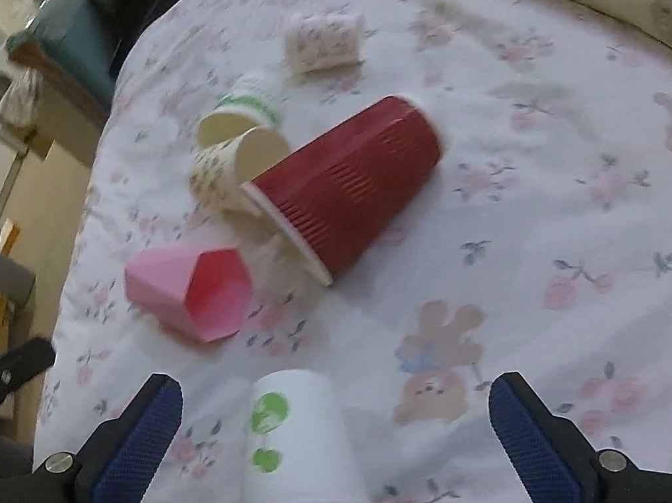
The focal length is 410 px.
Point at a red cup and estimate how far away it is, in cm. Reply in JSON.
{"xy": [338, 191], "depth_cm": 23.6}
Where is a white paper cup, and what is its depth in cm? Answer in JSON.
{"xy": [305, 486], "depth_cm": 15.3}
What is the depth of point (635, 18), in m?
0.24
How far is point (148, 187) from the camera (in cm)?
41.2
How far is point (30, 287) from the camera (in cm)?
132.0
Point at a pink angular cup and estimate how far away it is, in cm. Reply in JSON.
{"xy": [195, 289], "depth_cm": 25.8}
